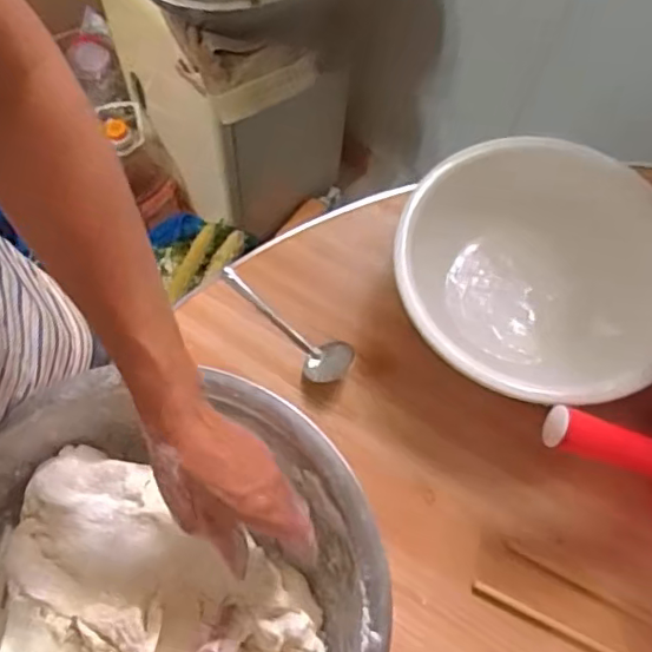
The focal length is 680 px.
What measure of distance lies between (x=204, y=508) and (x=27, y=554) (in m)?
0.181

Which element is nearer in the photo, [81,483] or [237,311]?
[81,483]

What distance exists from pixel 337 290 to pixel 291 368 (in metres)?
0.099

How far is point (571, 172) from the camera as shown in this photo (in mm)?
664

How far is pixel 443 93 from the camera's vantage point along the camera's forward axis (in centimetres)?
128.1

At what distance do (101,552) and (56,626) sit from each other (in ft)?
0.225

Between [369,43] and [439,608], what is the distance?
3.311 feet

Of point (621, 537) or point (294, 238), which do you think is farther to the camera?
point (294, 238)

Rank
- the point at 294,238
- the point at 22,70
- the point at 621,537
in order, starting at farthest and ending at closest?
the point at 294,238 > the point at 621,537 > the point at 22,70

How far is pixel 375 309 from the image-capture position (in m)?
0.703

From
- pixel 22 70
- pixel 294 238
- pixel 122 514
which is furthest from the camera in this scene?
pixel 294 238

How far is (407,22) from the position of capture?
1.183 metres

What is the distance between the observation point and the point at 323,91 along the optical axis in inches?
56.09

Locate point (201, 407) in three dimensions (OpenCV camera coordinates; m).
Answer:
(-0.089, 0.056, 0.459)

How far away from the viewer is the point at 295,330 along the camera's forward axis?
2.287 feet

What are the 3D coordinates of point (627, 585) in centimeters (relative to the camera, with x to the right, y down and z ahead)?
(26.2, 23.0, 61.5)

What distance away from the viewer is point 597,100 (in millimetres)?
852

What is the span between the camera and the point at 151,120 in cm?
134.7

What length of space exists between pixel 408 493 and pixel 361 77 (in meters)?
0.955

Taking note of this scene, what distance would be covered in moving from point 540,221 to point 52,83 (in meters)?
0.460

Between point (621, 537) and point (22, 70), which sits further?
point (621, 537)

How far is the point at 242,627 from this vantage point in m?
0.534

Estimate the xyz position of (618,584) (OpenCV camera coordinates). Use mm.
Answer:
(254, 229, 615)
